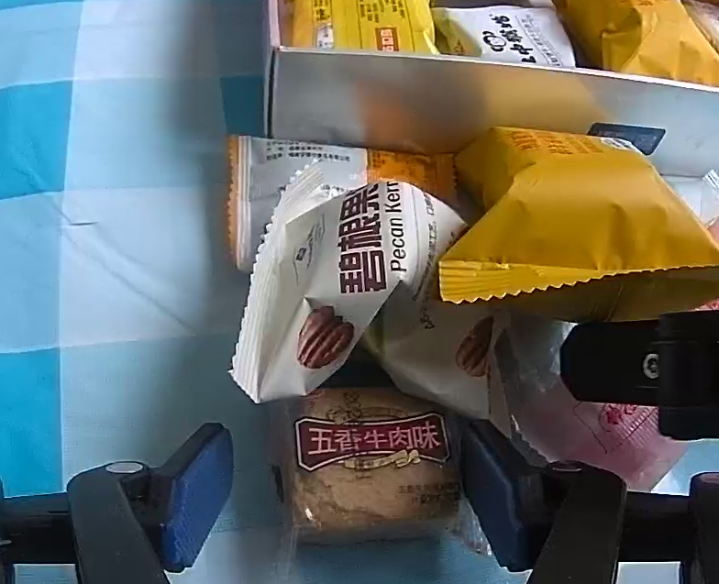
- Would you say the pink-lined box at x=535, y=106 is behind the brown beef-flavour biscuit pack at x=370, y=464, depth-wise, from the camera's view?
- Yes
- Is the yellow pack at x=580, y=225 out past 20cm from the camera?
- No
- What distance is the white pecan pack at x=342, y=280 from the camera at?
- 14.7cm
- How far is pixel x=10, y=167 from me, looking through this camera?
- 20.6cm
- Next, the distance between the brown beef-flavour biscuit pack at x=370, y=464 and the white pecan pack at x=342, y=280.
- 4.0cm
